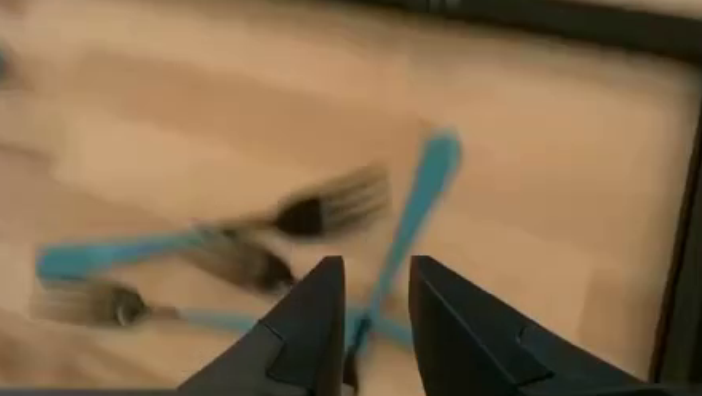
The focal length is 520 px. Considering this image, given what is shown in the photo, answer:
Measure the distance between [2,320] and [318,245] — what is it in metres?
0.18

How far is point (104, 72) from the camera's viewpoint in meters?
0.31

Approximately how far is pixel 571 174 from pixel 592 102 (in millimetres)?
37

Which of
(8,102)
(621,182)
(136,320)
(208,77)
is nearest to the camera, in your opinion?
(621,182)

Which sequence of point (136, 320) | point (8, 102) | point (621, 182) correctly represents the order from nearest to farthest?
1. point (621, 182)
2. point (136, 320)
3. point (8, 102)

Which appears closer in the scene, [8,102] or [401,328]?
[401,328]

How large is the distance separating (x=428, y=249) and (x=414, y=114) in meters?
0.07

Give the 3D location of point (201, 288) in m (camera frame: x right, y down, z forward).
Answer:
(-0.076, 0.046, 0.264)

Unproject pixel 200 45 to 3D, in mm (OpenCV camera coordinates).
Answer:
(-87, -88, 298)

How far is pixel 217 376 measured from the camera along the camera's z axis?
61 millimetres

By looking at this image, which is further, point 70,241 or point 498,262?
point 70,241

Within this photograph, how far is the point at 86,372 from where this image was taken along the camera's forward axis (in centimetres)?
26.4

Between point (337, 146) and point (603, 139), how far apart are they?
0.13m

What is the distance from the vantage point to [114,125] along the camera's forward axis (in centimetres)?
29.6

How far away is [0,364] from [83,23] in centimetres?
20.5

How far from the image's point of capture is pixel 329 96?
0.28m

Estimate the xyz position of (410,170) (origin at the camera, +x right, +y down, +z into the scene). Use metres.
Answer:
(0.029, -0.014, 0.257)

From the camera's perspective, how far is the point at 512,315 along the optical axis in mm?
79

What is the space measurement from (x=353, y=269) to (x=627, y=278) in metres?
0.12

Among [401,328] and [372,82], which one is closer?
[401,328]

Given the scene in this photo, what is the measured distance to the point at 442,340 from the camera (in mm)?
86

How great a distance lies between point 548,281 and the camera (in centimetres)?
23.4

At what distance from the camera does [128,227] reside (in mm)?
279
